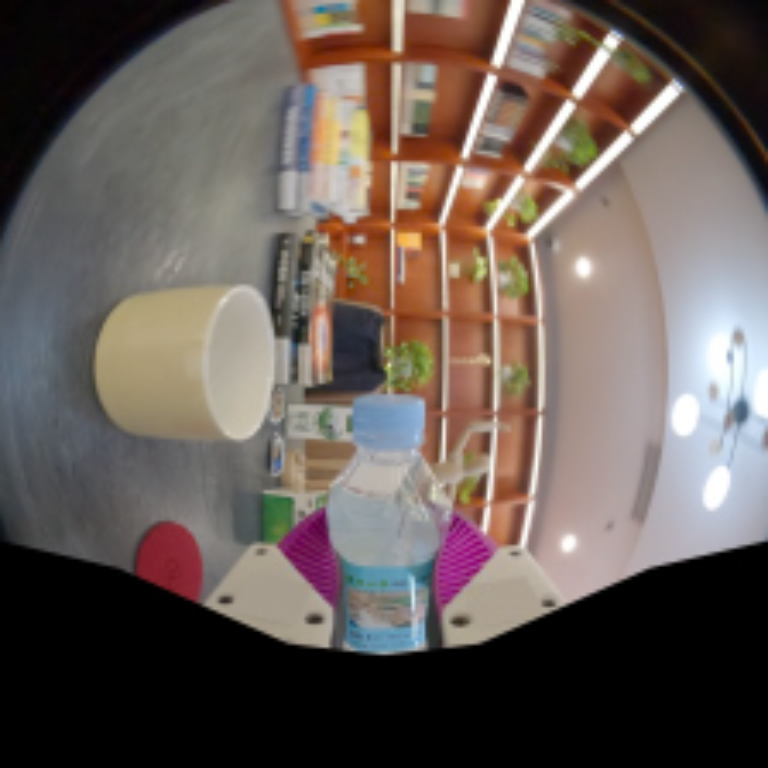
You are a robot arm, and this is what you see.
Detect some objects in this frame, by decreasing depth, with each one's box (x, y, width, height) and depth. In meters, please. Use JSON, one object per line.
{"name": "wooden bookshelf", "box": [281, 0, 391, 545], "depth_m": 2.485}
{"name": "green potted plant", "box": [339, 257, 28, 31], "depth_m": 2.361}
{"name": "green potted plant", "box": [501, 363, 30, 31], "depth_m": 2.356}
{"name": "green potted plant", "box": [470, 247, 17, 38], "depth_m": 2.342}
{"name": "green potted plant", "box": [497, 257, 31, 41], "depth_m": 2.316}
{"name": "green potted plant", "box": [456, 453, 24, 51], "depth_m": 2.303}
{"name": "green potted plant", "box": [384, 339, 51, 52], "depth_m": 2.296}
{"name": "green potted plant", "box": [504, 192, 34, 34], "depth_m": 1.886}
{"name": "book", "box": [309, 237, 27, 150], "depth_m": 0.479}
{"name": "book", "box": [298, 233, 17, 154], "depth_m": 0.405}
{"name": "book", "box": [271, 233, 24, 151], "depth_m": 0.372}
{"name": "red round coaster", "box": [134, 521, 68, 79], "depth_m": 0.143}

